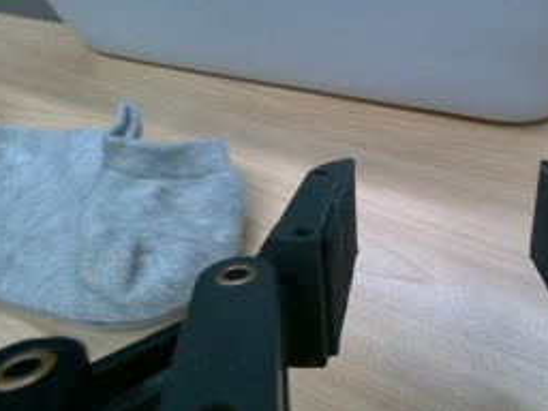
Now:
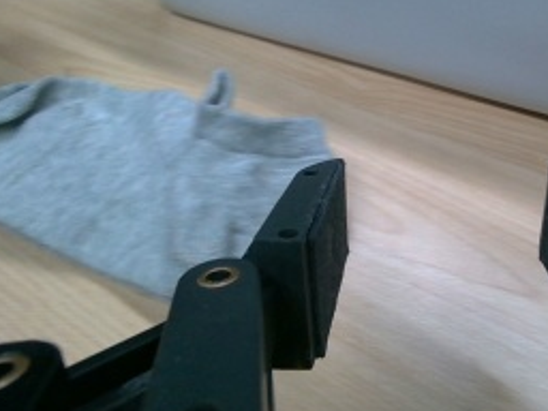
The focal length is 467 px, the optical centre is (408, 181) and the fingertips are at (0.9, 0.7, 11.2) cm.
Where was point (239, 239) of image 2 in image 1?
[147, 259]
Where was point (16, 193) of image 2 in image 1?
out of view
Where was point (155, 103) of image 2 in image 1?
[72, 141]
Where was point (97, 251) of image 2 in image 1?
[14, 286]
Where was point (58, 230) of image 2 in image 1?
out of view
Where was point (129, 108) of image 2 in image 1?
[48, 148]
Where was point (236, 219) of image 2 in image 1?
[143, 240]
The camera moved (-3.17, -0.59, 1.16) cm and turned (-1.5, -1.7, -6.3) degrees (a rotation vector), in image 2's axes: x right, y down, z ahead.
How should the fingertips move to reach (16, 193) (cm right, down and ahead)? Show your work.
In image 1: out of view, so can't triangulate
Depth ≈ 16.3 cm
Right of the camera = (x - centre x) × depth / focal length = (16 - 408) × 16.3 / 467 = -13.7 cm
Down from the camera = (y - centre y) × depth / focal length = (193 - 181) × 16.3 / 467 = 0.4 cm
From the fingertips = (right, down, depth) - fingertips = (-13.7, 0.4, 16.3) - (0.9, 0.7, 11.2) = (-14.6, -0.3, 5.1) cm
Between the fingers? no
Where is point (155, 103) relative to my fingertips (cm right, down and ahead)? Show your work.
In image 1: (72, 141)
Lens distortion: small
With the camera's turn undone = (72, 141) rotated by (1.5, 1.7, 6.3) degrees = (98, 94)
Shift in x = 98 - 155 = -57 px
Pixels from centre = 98 - 408 = -310 px
Depth = (focal length × move right - pixels from centre × move ahead) / shift = (467 × (-3.17) - (-310) × 1.16) / (-57) = (-1480.39 - (-359.6)) / (-57) = -1120.79 / (-57) = 19.7 cm
Right of the camera = (x - centre x) × depth / focal length = (155 - 408) × 19.7 / 467 = -10.7 cm
Down from the camera = (y - centre y) × depth / focal length = (103 - 181) × 19.7 / 467 = -3.3 cm
From the fingertips = (right, down, depth) - fingertips = (-10.7, -3.3, 19.7) - (0.9, 0.7, 11.2) = (-11.6, -4.0, 8.5) cm
Between the fingers? no
